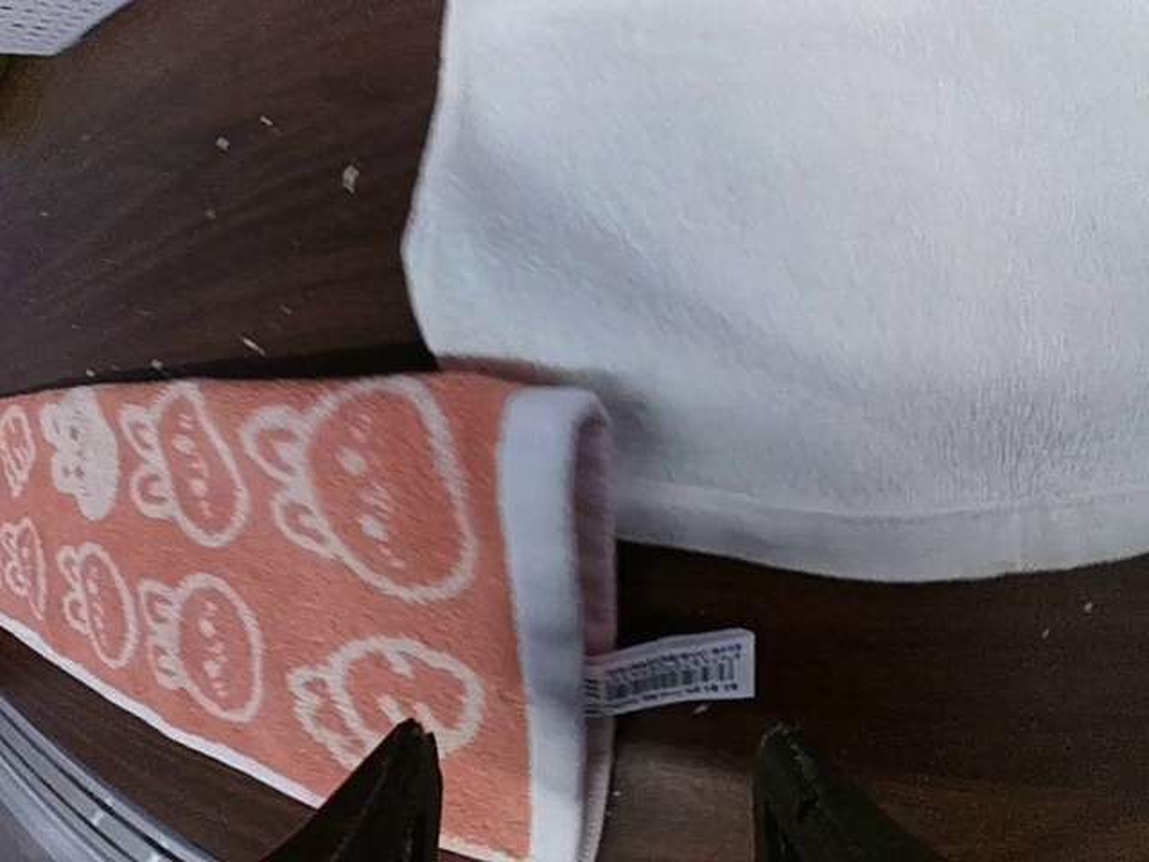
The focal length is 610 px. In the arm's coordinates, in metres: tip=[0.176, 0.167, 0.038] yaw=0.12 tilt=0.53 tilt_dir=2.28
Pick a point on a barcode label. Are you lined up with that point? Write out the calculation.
Barcode label: at (684, 668)
Going straight down, the gripper lands at: (632, 694)
Error right in the picture ≈ 0.010 m
Error up in the picture ≈ 0.005 m
Picture right, in the arm's axes = (cos(yaw), sin(yaw)) = (cos(0.12), sin(0.12)) = (0.993, 0.120)
Picture up, in the arm's axes = (-sin(yaw), cos(yaw)) = (-0.120, 0.993)
Move = error right × picture right + error up × picture up = 0.010 × (0.993, 0.120) + 0.005 × (-0.120, 0.993) = (0.009, 0.006) m
Goal = tip + move = (0.176, 0.167) + (0.009, 0.006) = (0.185, 0.173) m
Distance to move = √(0.009² + 0.006²) = 0.011 m
Lined up (within 0.02 m)? 0.011 < 0.02, so yes
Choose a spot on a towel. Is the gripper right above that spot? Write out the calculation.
Towel: at (284, 570)
Going straight down, the gripper lands at: (632, 694)
Error right in the picture ≈ -0.092 m
Error up in the picture ≈ 0.020 m
Picture right, in the arm's axes = (cos(yaw), sin(yaw)) = (cos(0.12), sin(0.12)) = (0.993, 0.120)
Picture up, in the arm's axes = (-sin(yaw), cos(yaw)) = (-0.120, 0.993)
Move = error right × picture right + error up × picture up = -0.092 × (0.993, 0.120) + 0.020 × (-0.120, 0.993) = (-0.094, 0.009) m
Goal = tip + move = (0.176, 0.167) + (-0.094, 0.009) = (0.082, 0.176) m
Distance to move = √((-0.094)² + 0.009²) = 0.094 m
Lined up (within 0.02 m)? 0.094 ≥ 0.02, so no
